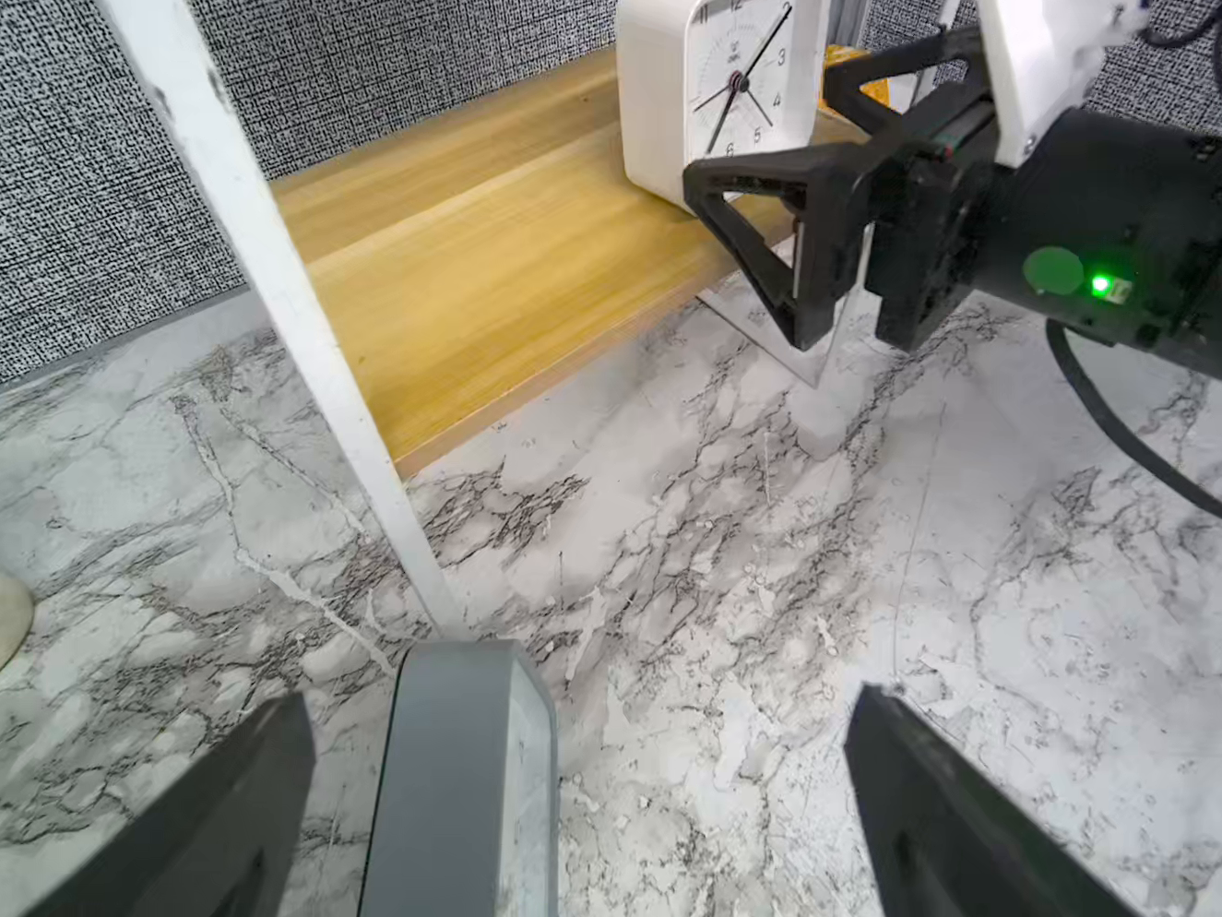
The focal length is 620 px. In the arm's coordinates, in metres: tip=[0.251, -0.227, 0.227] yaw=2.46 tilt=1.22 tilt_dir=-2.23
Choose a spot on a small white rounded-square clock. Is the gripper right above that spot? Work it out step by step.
Small white rounded-square clock: at (723, 16)
Where the gripper would land: (592, 889)
Error right in the image ≈ 0.059 m
Error up in the image ≈ 0.223 m
Image right, in the arm's axes = (cos(yaw), sin(yaw)) = (cos(2.46), sin(2.46)) = (-0.777, 0.630)
Image up, in the arm's axes = (-sin(yaw), cos(yaw)) = (-0.630, -0.777)
Move = error right * image right + error up * image up = 0.059 * (-0.777, 0.630) + 0.223 * (-0.630, -0.777) = (-0.186, -0.136) m
Target = tip + move = (0.251, -0.227) + (-0.186, -0.136) = (0.065, -0.363) m
Length of the move = sqrt((-0.186)^2 + (-0.136)^2) = 0.230 m
Lined up (within 0.02 m)? 0.230 >= 0.02, so no
